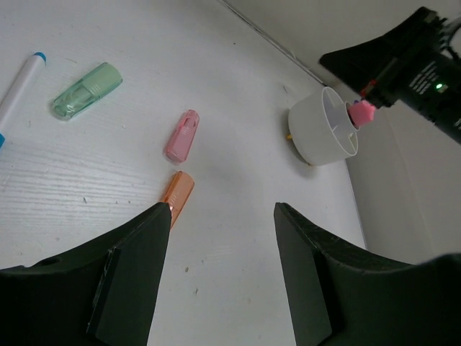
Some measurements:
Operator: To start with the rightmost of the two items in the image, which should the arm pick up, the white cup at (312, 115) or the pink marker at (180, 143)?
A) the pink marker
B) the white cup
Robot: B)
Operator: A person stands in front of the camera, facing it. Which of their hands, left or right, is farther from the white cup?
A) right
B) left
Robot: A)
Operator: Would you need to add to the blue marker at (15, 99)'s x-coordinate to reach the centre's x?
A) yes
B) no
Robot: A)
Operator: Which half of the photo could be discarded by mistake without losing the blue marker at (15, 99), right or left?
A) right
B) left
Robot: A)
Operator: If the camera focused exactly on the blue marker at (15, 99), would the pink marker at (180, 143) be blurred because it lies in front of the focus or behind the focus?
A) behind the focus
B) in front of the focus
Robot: A)
